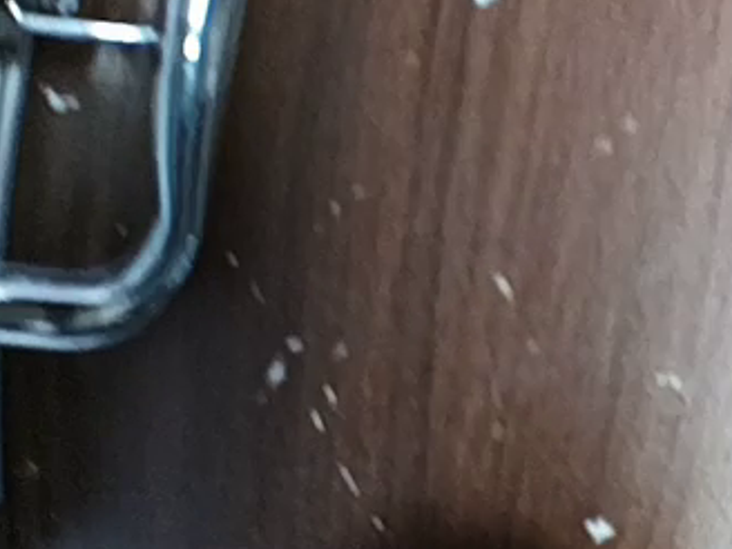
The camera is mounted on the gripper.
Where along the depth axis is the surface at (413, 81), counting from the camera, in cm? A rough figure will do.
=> roughly 10 cm
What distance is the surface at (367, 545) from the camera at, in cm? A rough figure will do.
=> roughly 10 cm
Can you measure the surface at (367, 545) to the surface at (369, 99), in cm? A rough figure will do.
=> roughly 6 cm
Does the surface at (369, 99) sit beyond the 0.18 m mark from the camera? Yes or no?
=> no
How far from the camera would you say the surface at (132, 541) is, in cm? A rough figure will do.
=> roughly 12 cm
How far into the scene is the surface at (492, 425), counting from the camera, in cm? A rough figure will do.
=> roughly 10 cm
